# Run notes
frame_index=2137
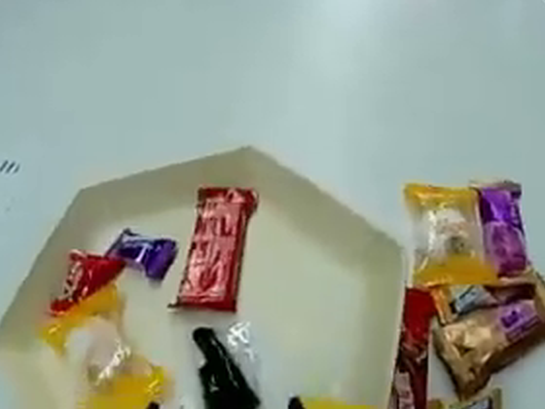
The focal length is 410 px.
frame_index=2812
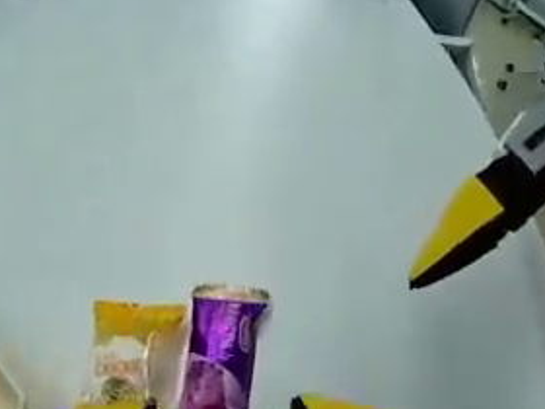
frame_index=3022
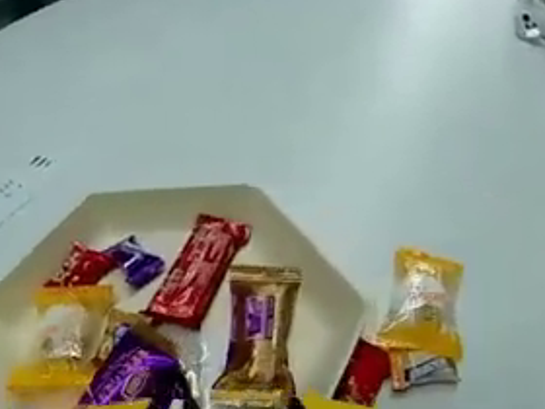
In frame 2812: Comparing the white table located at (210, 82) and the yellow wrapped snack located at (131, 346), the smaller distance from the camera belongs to the yellow wrapped snack.
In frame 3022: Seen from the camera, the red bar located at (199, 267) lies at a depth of twenty-three centimetres.
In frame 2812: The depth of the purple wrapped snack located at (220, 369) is seventeen centimetres.
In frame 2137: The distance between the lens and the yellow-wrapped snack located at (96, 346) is eighteen centimetres.
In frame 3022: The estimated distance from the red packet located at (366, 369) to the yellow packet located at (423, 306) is five centimetres.
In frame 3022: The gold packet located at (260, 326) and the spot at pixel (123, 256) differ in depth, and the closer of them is the gold packet located at (260, 326).
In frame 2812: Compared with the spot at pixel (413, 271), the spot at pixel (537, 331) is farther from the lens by four centimetres.
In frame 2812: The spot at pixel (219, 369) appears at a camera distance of seventeen centimetres.
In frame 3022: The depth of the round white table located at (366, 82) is forty-four centimetres.
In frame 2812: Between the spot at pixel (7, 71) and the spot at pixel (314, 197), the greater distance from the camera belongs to the spot at pixel (7, 71).
